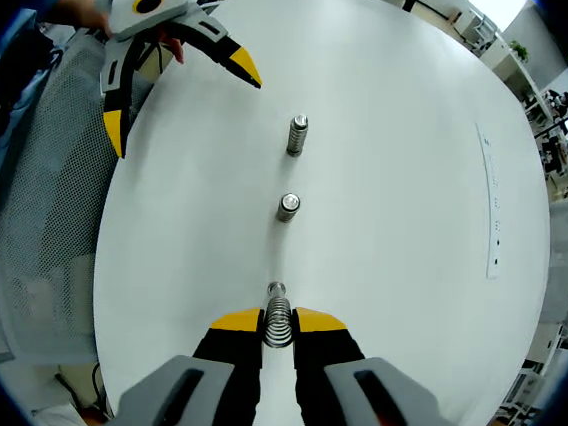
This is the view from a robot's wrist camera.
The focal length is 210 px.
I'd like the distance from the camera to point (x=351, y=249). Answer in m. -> 0.207 m
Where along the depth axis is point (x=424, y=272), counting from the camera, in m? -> 0.208 m
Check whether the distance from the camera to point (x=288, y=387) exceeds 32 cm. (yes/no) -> no
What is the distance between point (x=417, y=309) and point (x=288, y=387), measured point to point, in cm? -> 17.6 cm
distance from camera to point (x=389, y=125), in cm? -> 23.7 cm
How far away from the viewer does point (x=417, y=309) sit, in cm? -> 20.0 cm
